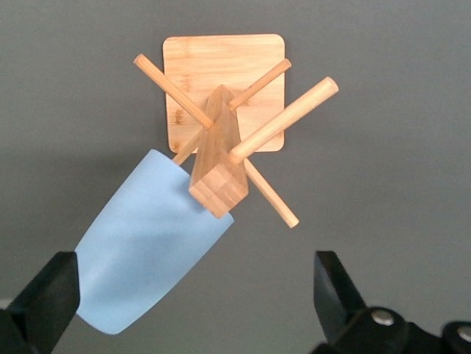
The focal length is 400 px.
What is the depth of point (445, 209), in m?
0.595
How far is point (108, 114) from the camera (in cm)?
57.3
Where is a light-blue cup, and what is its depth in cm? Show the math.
Position in the image: (153, 231)
Edges: (99, 213), (176, 283)
Size in pixels = sqrt((176 - 99)**2 + (283 - 213)**2) = 104 px
Physical size ~ 6.9 cm
Distance = focal length * physical size / size in pixels = 400 * 6.9 / 104 = 26.5 cm
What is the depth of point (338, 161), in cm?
58.2
